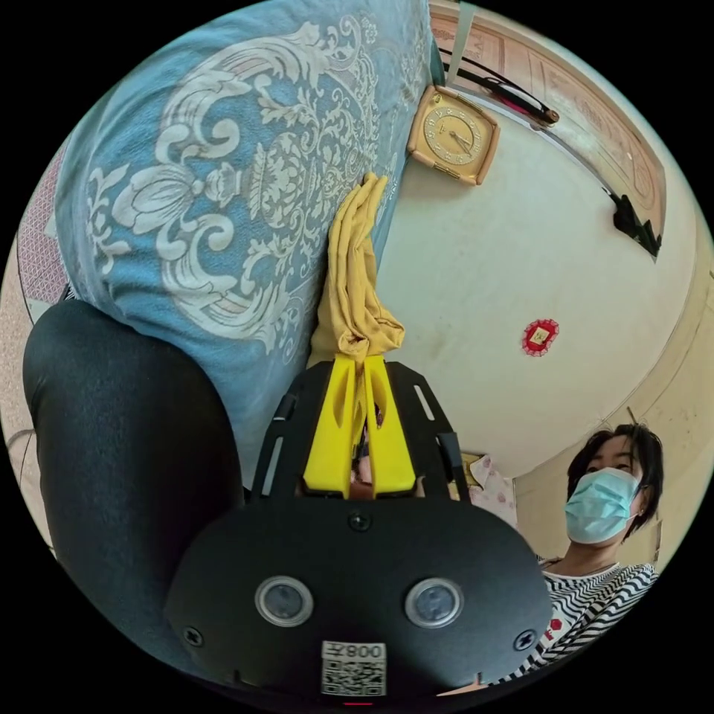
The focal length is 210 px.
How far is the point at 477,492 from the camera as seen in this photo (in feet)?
8.602

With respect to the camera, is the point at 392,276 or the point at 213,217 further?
the point at 392,276

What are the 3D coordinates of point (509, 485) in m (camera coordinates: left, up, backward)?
(-3.049, -2.462, -3.159)

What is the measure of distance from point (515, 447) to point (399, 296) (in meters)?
3.384

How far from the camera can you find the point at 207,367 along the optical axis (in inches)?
7.22

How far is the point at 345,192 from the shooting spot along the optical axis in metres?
0.381

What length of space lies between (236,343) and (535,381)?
287.1cm

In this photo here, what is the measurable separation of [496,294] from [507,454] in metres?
3.193

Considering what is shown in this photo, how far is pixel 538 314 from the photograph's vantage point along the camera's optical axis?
1.483 meters

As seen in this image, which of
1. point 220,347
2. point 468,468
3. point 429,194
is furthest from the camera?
point 468,468

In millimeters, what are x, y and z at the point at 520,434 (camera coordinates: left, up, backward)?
(-2593, -1139, -2657)

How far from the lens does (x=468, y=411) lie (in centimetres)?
253.3

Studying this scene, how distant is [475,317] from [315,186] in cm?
182.5

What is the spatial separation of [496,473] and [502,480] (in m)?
0.195

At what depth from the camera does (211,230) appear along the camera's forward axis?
4.68 inches

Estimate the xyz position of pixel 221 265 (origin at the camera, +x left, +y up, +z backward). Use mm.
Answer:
(117, 83, -145)

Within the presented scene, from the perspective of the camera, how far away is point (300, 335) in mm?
442

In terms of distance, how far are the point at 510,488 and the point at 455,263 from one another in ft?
14.307

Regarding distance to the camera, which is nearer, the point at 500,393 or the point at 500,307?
the point at 500,307

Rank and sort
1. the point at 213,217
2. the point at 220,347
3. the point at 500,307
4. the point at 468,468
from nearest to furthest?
the point at 213,217 < the point at 220,347 < the point at 500,307 < the point at 468,468

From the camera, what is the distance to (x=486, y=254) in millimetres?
1320

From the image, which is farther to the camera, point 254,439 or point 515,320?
point 515,320

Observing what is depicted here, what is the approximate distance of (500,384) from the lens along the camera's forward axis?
2.123m
